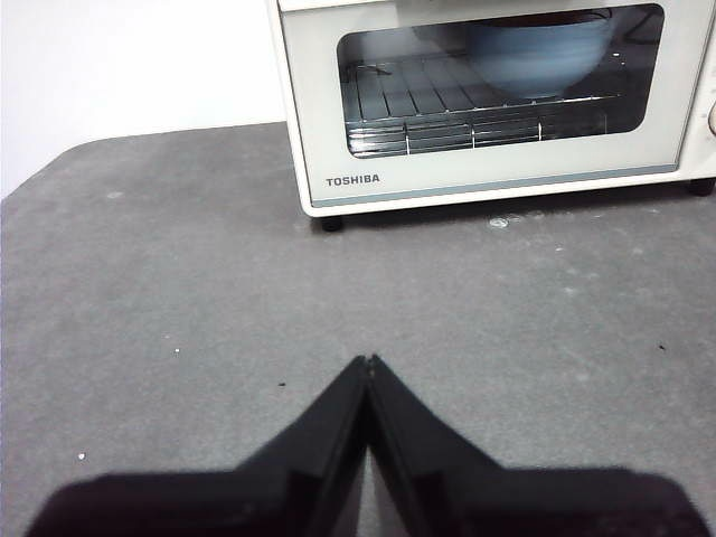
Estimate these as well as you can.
The left-right offset of the blue bowl @ (539, 49) with respect to the end effector is twelve centimetres right.
The axial distance from the jaws to the blue bowl @ (539, 49) is twenty-eight centimetres.
The gripper's vertical error to the blue bowl @ (539, 49), expressed in its own frame, is nine centimetres up.
